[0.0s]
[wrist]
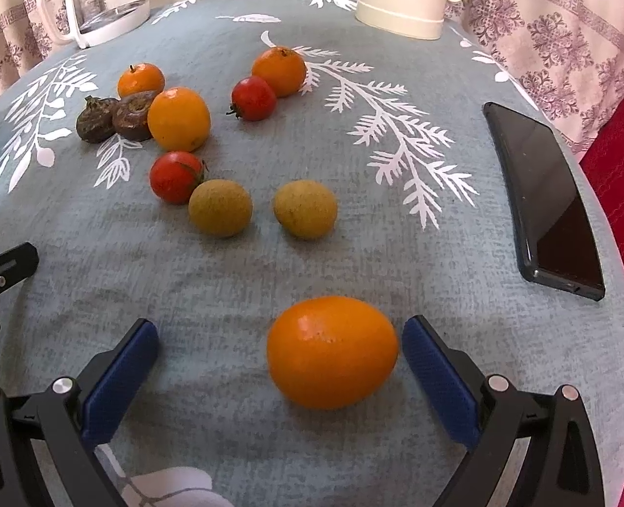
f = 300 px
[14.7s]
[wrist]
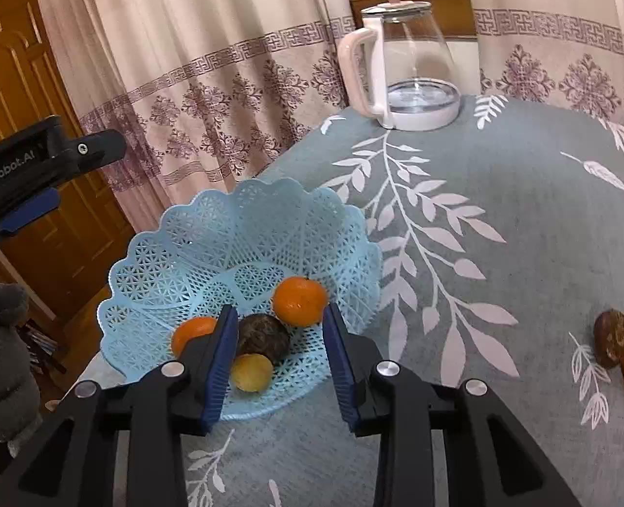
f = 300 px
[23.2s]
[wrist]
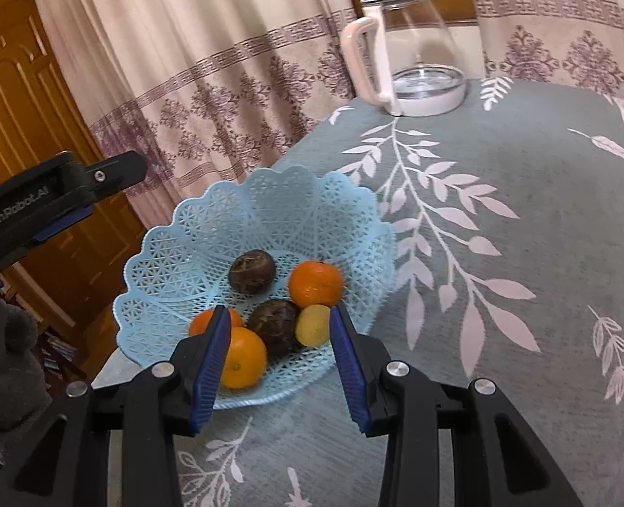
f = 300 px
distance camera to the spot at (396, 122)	15.6 inches.
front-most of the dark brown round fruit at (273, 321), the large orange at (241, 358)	The large orange.
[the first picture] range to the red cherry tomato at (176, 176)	5.0 inches.
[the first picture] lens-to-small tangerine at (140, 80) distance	6.8 inches.
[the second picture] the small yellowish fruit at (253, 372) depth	6.6 inches.
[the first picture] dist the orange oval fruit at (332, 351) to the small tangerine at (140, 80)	8.9 inches.
